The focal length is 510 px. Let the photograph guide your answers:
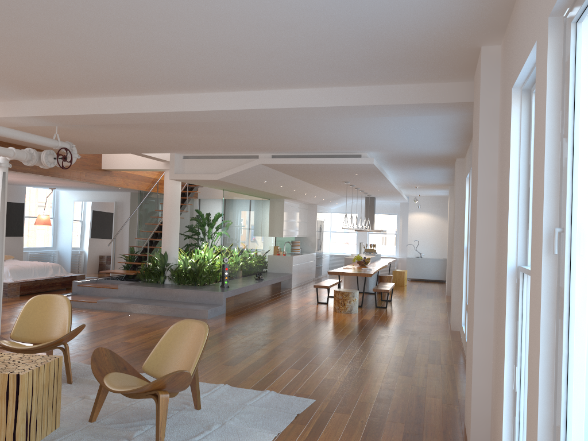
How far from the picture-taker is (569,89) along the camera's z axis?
1.82 meters

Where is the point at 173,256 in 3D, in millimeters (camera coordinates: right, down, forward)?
(-2335, 693, 9836)

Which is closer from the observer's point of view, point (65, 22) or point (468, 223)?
point (65, 22)

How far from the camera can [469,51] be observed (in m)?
3.59

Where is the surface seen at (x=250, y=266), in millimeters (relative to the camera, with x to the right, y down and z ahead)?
(-1020, 1074, 11979)

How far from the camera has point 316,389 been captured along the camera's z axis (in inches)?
189

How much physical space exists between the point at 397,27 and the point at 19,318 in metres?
4.43

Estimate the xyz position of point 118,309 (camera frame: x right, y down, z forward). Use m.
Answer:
(-2.98, 1.52, 8.66)

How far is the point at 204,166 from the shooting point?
8539 millimetres

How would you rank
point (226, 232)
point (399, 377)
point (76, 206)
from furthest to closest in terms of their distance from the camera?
point (76, 206), point (226, 232), point (399, 377)

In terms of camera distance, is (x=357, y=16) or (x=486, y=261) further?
(x=486, y=261)

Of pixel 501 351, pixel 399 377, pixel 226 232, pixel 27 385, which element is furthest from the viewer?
pixel 226 232

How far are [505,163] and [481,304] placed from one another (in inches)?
38.9

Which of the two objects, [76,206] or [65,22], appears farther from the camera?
[76,206]

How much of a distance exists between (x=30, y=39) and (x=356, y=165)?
5.10 m

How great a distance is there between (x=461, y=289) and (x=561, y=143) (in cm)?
614

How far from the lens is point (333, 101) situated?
15.1ft

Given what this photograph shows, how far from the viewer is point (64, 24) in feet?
11.0

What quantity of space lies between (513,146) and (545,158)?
100 centimetres

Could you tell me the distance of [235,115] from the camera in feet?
16.9

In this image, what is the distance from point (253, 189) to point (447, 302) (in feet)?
16.3

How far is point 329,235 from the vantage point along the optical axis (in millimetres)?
17232

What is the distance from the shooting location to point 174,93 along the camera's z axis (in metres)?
5.03
